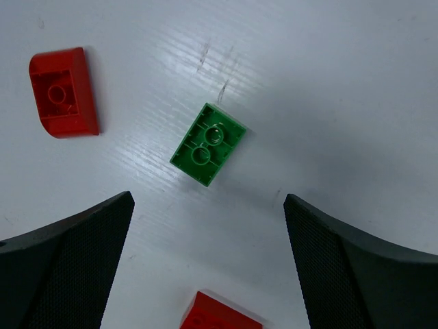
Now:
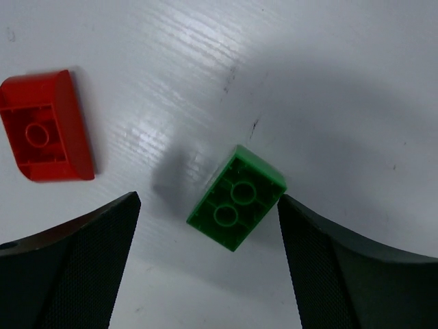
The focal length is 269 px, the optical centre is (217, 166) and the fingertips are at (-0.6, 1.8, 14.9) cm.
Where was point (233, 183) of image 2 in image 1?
[205, 129]
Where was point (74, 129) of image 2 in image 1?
[85, 91]
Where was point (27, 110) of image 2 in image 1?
[51, 74]
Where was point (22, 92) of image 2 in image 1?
[48, 61]
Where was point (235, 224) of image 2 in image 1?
[208, 162]
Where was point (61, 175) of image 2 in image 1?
[73, 126]
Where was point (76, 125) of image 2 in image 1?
[87, 90]
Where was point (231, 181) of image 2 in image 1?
[204, 126]
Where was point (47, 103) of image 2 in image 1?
[66, 69]
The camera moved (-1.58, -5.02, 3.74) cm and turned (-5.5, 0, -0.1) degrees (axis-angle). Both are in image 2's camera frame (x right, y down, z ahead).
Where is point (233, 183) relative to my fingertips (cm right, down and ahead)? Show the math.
Same point in image 1: (205, 129)
Lens distortion: small
Without the rotation = (205, 129) rotated by (5.5, 0, 0.1) degrees = (205, 102)
Shift in y = 102 - 183 = -81 px
Pixels from centre = 102 - 166 = -64 px
Depth = (focal length * move down - pixels from centre * move ahead) / shift = (269 * (-5.02) - (-64) * 3.74) / (-81) = (-1350.38 - (-239.36)) / (-81) = -1111.02 / (-81) = 13.7 cm
Right of the camera = (x - centre x) * depth / focal length = (233 - 217) * 13.7 / 269 = 0.8 cm
Down from the camera = (y - centre y) * depth / focal length = (183 - 166) * 13.7 / 269 = 0.9 cm
From the fingertips = (right, down, depth) - fingertips = (0.8, 0.9, 13.7) - (-0.6, 1.8, 14.9) = (1.4, -0.9, -1.2) cm
Would the fingertips close on that exact spot? maybe
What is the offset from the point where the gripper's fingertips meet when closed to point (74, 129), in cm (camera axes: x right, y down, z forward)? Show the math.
Same point in image 1: (85, 91)
Lens distortion: small
Without the rotation = (85, 91) rotated by (5.5, 0, 0.1) degrees = (81, 62)
Shift in y = 62 - 129 = -67 px
Pixels from centre = 62 - 166 = -104 px
Depth = (focal length * move down - pixels from centre * move ahead) / shift = (269 * (-5.02) - (-104) * 3.74) / (-67) = (-1350.38 - (-388.96)) / (-67) = -961.42 / (-67) = 14.3 cm
Right of the camera = (x - centre x) * depth / focal length = (74 - 217) * 14.3 / 269 = -7.6 cm
Down from the camera = (y - centre y) * depth / focal length = (129 - 166) * 14.3 / 269 = -2.0 cm
From the fingertips = (right, down, depth) - fingertips = (-7.6, -2.0, 14.3) - (-0.6, 1.8, 14.9) = (-7.0, -3.8, -0.6) cm
Would the fingertips close on that exact spot? no
